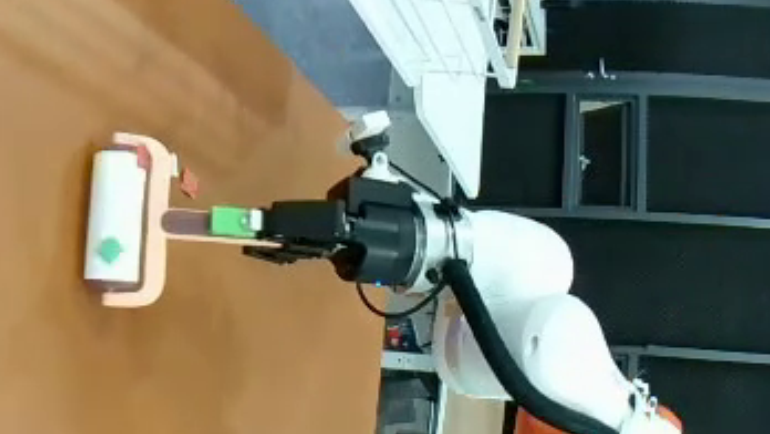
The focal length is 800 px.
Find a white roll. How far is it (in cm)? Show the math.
Location: (118, 178)
Edge pixels: (111, 284), (122, 149)
Size in pixels = √((122 − 111)² + (284 − 149)²) = 135 px
True size ≈ 10.4 cm
Depth = focal length × true size ÷ size in pixels = 800 × 10.4 ÷ 135 = 61.6 cm
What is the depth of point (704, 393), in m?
3.130
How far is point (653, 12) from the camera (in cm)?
331.5
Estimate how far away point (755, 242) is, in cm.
310.7
